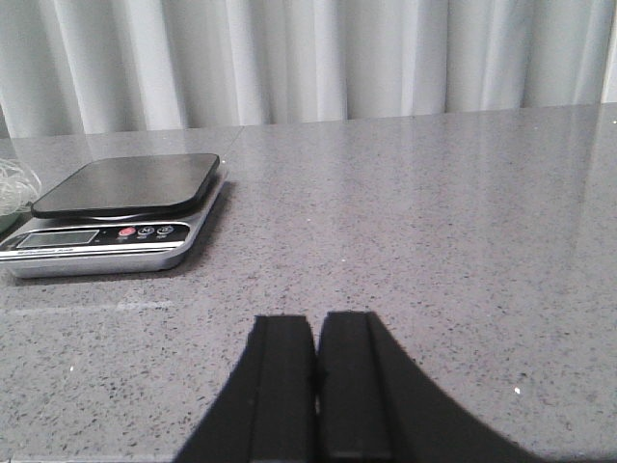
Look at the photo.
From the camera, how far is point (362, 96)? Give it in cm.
78.1 cm

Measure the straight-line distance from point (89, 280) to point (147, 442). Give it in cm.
17.0 cm

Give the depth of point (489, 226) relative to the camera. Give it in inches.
15.2 in

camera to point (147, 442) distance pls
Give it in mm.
211 mm

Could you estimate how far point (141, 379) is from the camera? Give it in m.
0.248 m

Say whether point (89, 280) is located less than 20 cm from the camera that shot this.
nope

